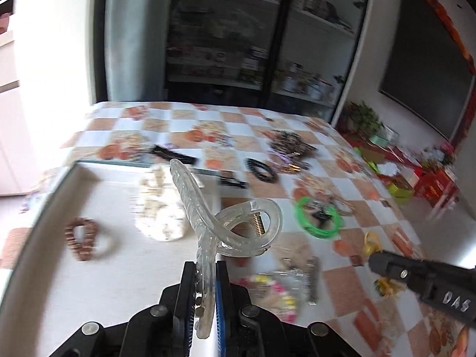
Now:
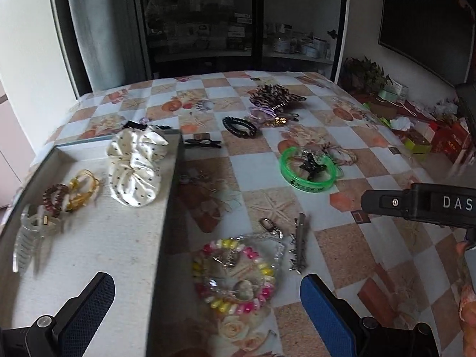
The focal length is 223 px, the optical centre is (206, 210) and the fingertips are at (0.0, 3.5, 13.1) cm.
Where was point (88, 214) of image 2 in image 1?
[120, 243]
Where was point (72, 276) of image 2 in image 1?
[114, 308]
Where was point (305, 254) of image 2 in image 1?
[316, 289]
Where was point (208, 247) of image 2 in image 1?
[244, 281]
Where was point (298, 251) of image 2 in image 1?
[311, 287]
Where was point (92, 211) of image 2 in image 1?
[123, 240]
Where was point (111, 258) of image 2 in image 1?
[153, 293]
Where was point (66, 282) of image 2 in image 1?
[106, 314]
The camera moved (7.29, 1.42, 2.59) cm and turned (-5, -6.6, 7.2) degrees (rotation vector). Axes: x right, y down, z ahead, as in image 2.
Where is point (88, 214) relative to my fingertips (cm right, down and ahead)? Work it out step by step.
In image 1: (120, 243)
Lens distortion: too large to triangulate
Estimated depth ≈ 22.8 cm
Right of the camera ≈ -13.4 cm
Down from the camera ≈ 0.5 cm
From the fingertips = (right, down, depth) - fingertips = (-13.4, 0.5, 22.8) - (0.0, 3.5, 13.1) = (-13.4, -3.0, 9.7) cm
Is that point where the fingertips would close? no
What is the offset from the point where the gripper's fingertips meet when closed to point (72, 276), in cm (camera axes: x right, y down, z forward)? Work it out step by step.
In image 1: (114, 308)
Lens distortion: too large to triangulate
Estimated depth ≈ 18.3 cm
Right of the camera ≈ -13.1 cm
Down from the camera ≈ 6.4 cm
From the fingertips = (right, down, depth) - fingertips = (-13.1, 6.4, 18.3) - (0.0, 3.5, 13.1) = (-13.1, 2.9, 5.2) cm
Is that point where the fingertips would close? no
